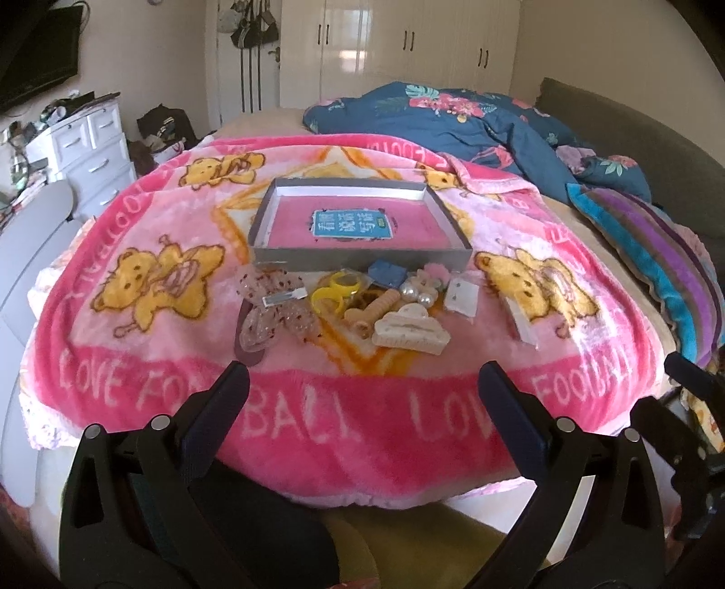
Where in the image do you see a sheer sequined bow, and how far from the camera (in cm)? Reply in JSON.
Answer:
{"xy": [277, 310], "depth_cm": 26.5}

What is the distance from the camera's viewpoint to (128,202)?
391 millimetres

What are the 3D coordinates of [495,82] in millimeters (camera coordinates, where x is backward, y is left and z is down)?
(-2106, -1417, -2193)

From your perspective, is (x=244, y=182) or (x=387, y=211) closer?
(x=387, y=211)

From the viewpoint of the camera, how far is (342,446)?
0.207m

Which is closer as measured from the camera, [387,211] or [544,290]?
[544,290]

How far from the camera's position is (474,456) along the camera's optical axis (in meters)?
0.215

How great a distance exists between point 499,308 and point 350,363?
20.9cm

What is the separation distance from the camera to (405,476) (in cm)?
20.2

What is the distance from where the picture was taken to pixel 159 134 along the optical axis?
1.393 meters

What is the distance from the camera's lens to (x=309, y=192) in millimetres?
509

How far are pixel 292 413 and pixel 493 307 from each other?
0.272 m

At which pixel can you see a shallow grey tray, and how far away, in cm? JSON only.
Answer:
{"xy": [358, 262], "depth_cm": 35.6}

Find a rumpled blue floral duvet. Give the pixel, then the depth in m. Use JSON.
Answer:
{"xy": [453, 123], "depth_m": 0.648}

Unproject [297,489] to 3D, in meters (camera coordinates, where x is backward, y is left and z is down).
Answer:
(-0.190, 0.056, 0.173)

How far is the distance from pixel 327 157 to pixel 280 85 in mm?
2264

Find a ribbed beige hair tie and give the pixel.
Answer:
(374, 311)

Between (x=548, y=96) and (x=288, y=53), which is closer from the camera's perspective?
(x=548, y=96)

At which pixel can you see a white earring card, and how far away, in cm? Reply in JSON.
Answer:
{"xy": [462, 297], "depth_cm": 32.9}

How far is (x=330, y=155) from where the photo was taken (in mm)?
656

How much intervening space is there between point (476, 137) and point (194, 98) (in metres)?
3.053

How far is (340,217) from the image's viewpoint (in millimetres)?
458

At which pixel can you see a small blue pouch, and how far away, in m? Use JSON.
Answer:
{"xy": [385, 273], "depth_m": 0.334}
